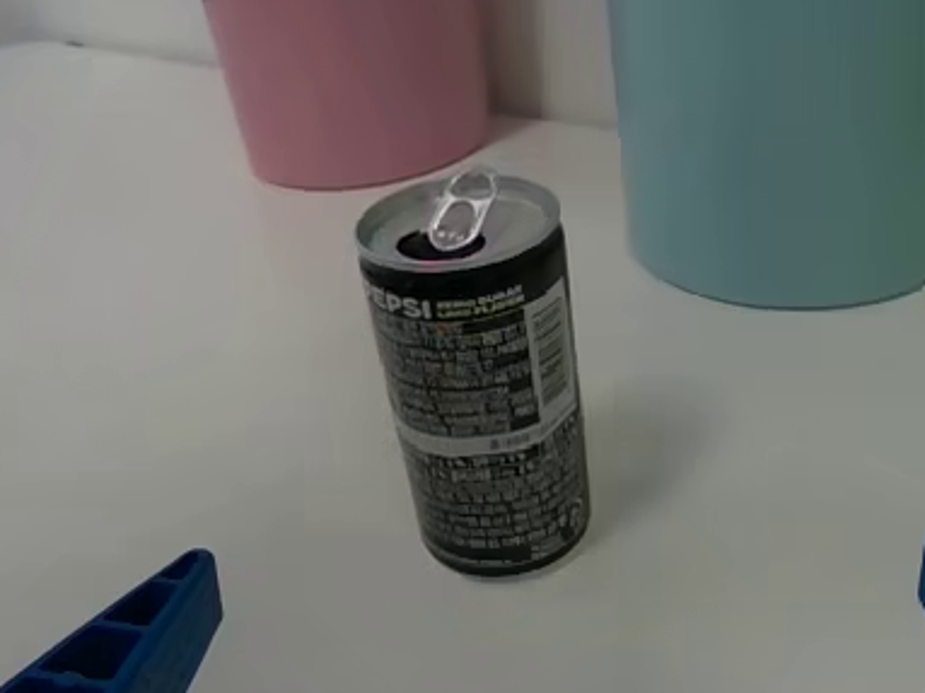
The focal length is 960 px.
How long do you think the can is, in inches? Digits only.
4.3
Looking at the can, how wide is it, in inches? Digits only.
1.9
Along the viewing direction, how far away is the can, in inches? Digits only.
8.9
